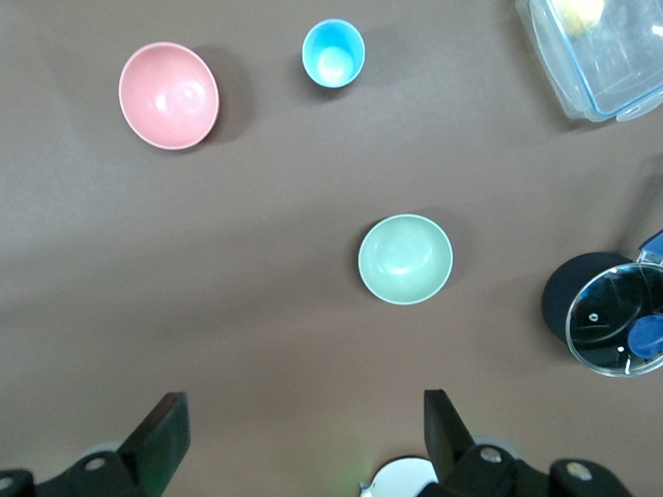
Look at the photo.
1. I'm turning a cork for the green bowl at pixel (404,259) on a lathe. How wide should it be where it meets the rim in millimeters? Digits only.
122
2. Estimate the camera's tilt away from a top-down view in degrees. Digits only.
14
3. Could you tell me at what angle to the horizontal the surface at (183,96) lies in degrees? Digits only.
4
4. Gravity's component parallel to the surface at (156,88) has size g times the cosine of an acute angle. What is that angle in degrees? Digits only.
65
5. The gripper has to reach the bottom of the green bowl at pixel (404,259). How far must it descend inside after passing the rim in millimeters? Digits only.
44
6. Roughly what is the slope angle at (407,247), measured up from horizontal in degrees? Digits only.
3
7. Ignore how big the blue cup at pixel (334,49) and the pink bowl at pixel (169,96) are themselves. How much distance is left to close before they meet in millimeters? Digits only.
127
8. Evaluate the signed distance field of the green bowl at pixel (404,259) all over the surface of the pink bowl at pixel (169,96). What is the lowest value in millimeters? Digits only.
272
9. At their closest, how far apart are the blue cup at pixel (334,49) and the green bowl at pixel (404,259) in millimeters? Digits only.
198
